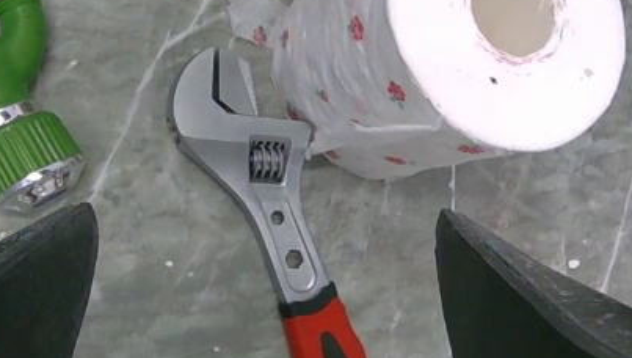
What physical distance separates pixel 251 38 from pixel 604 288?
25.4 cm

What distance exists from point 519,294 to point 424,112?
0.145 metres

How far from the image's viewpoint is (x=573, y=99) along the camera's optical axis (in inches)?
10.15

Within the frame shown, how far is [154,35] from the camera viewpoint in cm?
31.3

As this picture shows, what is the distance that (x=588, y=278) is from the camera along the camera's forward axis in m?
0.403

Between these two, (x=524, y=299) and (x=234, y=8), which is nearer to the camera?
(x=524, y=299)

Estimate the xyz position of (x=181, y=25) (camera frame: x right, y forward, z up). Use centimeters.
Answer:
(-6.5, 31.8, 7.3)

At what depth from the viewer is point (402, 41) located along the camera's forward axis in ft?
0.756

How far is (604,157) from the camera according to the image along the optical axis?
1.371ft

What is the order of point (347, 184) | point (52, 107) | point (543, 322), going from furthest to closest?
point (347, 184) > point (52, 107) > point (543, 322)

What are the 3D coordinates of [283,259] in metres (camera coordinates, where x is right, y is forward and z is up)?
(-0.016, 0.318, -0.037)

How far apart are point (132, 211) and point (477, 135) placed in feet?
0.508

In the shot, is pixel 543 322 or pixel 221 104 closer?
pixel 543 322

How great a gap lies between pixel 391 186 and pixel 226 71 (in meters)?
0.107

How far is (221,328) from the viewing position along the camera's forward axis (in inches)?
12.34

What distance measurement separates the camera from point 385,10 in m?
0.232

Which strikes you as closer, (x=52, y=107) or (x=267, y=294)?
(x=52, y=107)

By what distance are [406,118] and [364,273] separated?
116 millimetres

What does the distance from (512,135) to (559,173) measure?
0.173 m

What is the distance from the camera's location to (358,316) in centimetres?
34.1

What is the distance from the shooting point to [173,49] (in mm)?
315

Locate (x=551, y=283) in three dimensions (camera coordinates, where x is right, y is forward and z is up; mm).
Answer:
(35, 104, -16)

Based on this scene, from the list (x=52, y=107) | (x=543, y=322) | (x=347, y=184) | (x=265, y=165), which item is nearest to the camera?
(x=543, y=322)
